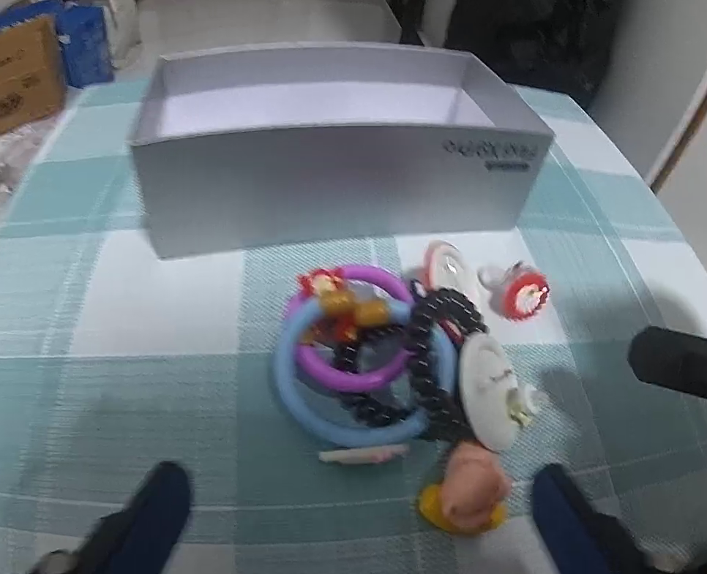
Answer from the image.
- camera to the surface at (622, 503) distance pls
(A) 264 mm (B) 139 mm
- (B) 139 mm
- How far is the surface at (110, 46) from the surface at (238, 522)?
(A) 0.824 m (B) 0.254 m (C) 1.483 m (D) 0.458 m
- (C) 1.483 m
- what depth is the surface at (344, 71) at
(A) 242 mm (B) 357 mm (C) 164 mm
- (A) 242 mm
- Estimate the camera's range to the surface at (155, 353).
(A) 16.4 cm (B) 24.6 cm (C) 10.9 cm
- (A) 16.4 cm
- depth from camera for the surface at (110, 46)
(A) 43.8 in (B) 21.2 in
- (A) 43.8 in
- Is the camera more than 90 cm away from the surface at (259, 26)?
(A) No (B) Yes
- (B) Yes
